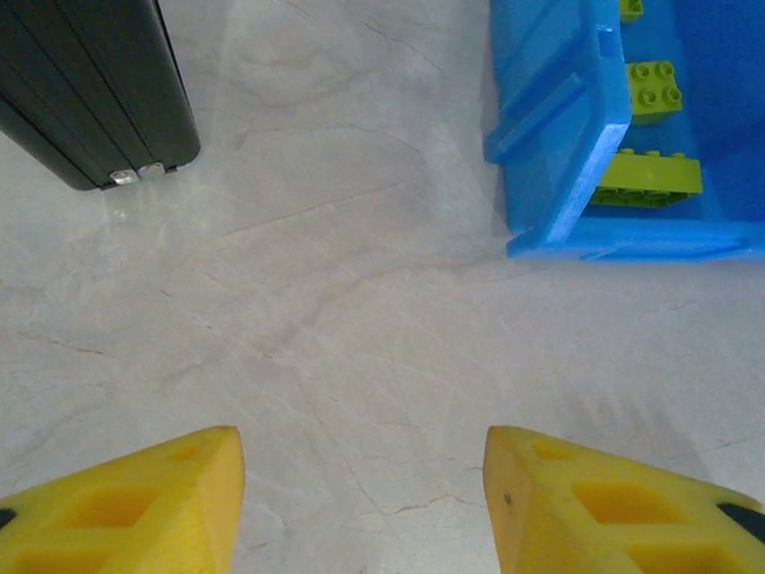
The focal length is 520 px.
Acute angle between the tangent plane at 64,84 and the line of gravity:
0 deg
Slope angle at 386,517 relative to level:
0 deg
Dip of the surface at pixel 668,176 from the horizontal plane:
2 deg
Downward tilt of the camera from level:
76 deg
